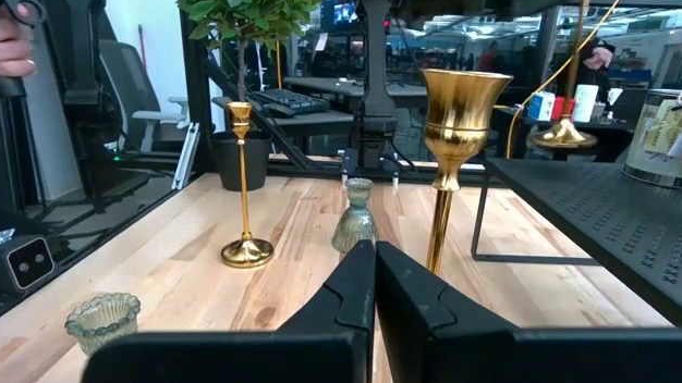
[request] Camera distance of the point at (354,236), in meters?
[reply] ~0.483 meters.
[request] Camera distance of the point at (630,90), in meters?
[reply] ~2.323 meters.
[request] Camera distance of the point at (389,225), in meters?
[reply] ~0.564 meters.
